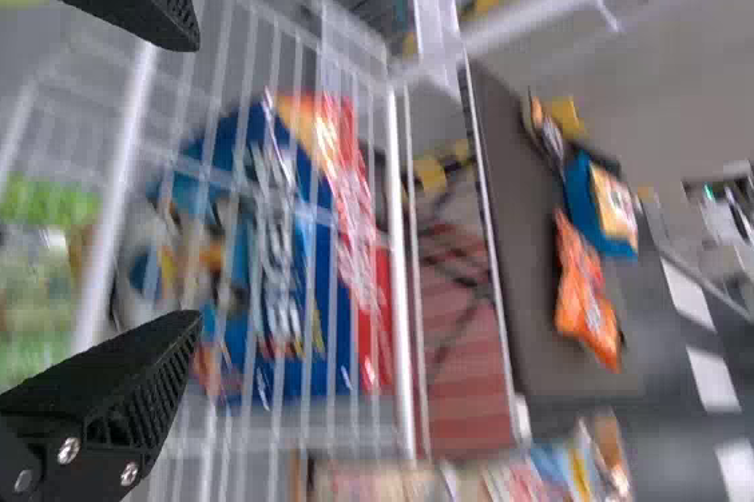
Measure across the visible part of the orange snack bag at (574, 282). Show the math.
Real size ≈ 34.2 cm
Opposite edges: (555, 213), (596, 357)
Apparent size = √((596 - 555)² + (357 - 213)²) = 150 px
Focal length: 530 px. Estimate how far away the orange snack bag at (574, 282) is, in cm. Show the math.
Distance = focal length · real size / apparent size = 530 · 34.2 / 150 = 120.8 cm
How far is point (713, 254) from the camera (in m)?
6.186
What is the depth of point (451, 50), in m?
0.522
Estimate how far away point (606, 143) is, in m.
1.810
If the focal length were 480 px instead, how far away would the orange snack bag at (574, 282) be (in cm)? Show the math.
Distance = focal length · real size / apparent size = 480 · 34.2 / 150 = 109.4 cm
